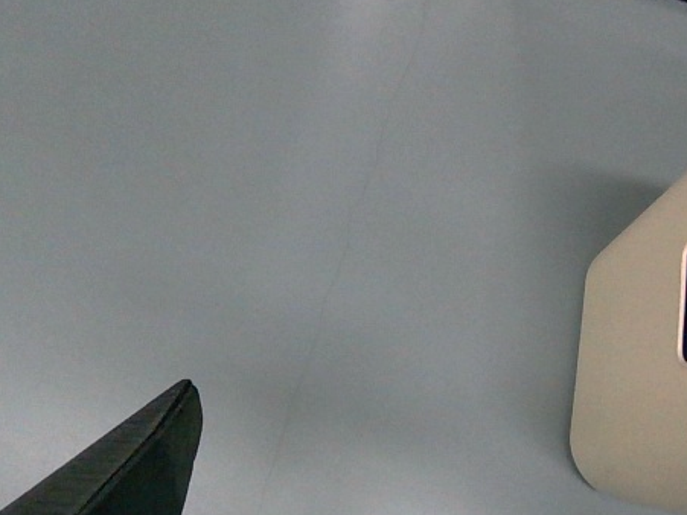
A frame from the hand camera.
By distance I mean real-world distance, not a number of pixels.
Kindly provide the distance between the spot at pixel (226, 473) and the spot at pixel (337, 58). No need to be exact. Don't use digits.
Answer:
Forty centimetres
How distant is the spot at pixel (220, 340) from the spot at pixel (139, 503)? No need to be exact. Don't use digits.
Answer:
Forty-four centimetres
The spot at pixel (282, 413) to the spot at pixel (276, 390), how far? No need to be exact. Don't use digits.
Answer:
Two centimetres
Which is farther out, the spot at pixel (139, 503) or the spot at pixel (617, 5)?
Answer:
The spot at pixel (617, 5)
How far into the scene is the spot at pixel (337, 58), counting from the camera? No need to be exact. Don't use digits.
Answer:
Sixty-one centimetres
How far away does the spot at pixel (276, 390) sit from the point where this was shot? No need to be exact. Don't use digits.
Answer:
Forty-nine centimetres
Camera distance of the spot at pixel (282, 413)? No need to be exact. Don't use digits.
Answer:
Forty-nine centimetres
